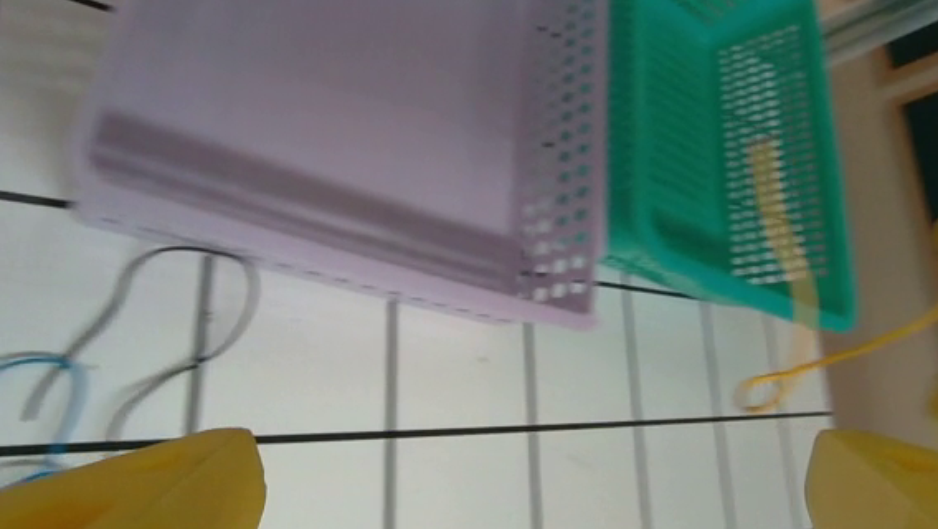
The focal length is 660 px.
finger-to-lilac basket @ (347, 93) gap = 33 centimeters.
